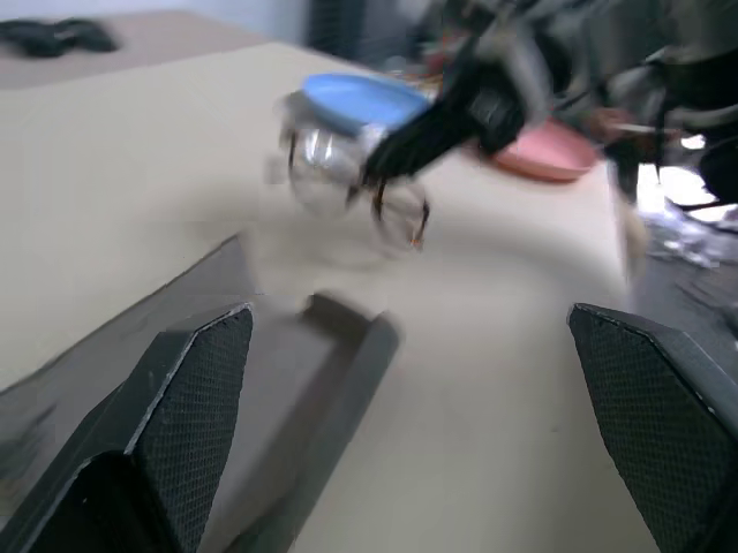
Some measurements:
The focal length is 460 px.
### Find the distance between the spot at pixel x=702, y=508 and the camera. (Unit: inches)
2.4

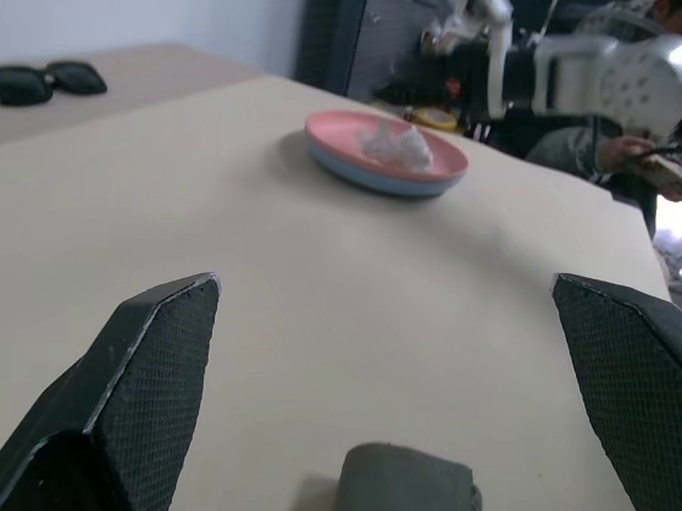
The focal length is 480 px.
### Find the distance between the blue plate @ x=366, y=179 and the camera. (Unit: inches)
18.5

